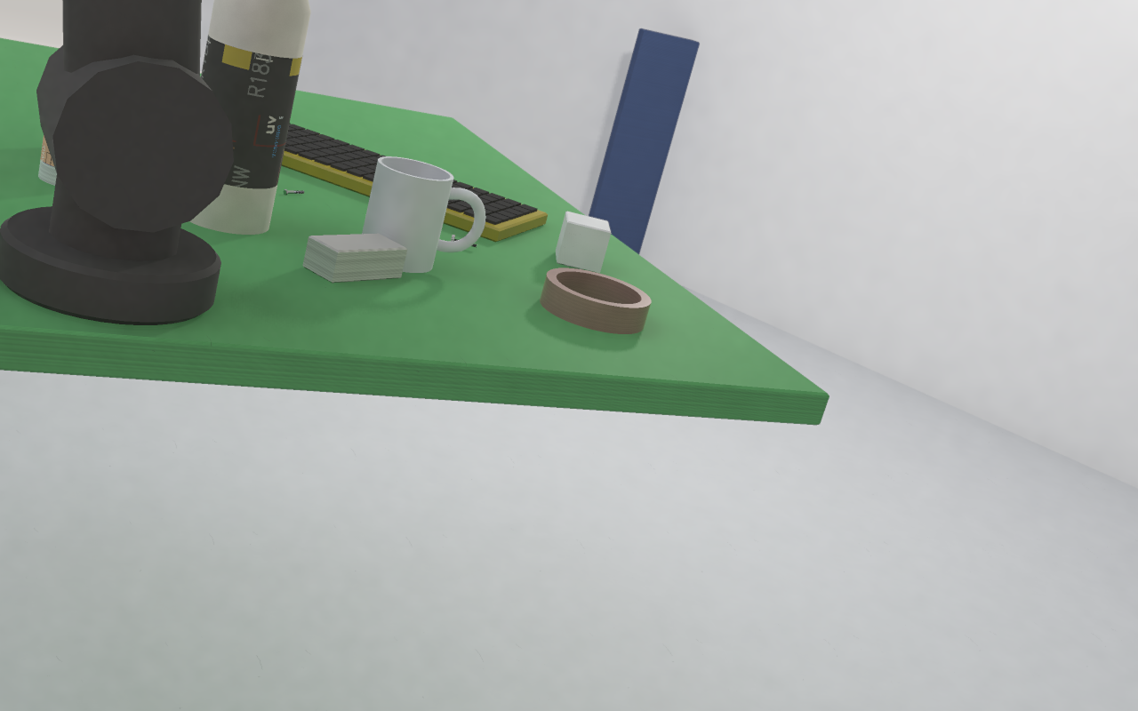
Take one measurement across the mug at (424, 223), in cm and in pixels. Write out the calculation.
Real span ≈ 9.8 cm
Edges: (414, 272), (436, 166)
Span in the image = √((436 − 414)² + (272 − 166)²) = 108 px
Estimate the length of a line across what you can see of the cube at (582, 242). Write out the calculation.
Real span ≈ 4.6 cm
Edges: (559, 236), (606, 248)
Span in the image = √((606 − 559)² + (248 − 236)²) = 49 px
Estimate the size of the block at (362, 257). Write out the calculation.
Real span ≈ 8.4 cm
Edges: (304, 259), (405, 256)
Span in the image = √((405 − 304)² + (259 − 256)²) = 101 px
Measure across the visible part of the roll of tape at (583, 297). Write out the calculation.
Real span ≈ 9.0 cm
Edges: (543, 287), (646, 315)
Span in the image = √((646 − 543)² + (315 − 287)²) = 107 px
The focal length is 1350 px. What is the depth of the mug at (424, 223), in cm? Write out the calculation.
Distance = focal length × real span ÷ span in the image = 1350 × 9.8 ÷ 108 = 122.5 cm
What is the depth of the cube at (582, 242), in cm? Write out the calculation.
Distance = focal length × real span ÷ span in the image = 1350 × 4.6 ÷ 49 = 126.7 cm
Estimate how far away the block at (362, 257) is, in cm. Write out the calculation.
Distance = focal length × real span ÷ span in the image = 1350 × 8.4 ÷ 101 = 112.3 cm
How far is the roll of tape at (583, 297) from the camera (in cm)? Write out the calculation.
Distance = focal length × real span ÷ span in the image = 1350 × 9.0 ÷ 107 = 113.6 cm
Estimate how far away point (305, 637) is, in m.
1.97
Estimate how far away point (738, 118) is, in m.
4.26
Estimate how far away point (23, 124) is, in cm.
126.7
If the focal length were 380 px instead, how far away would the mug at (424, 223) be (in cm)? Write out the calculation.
Distance = focal length × real span ÷ span in the image = 380 × 9.8 ÷ 108 = 34.5 cm
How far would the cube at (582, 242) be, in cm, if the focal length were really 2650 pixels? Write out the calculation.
Distance = focal length × real span ÷ span in the image = 2650 × 4.6 ÷ 49 = 248.8 cm
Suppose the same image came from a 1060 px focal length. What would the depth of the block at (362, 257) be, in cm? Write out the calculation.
Distance = focal length × real span ÷ span in the image = 1060 × 8.4 ÷ 101 = 88.2 cm
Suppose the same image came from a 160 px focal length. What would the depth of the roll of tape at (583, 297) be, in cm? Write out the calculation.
Distance = focal length × real span ÷ span in the image = 160 × 9.0 ÷ 107 = 13.5 cm
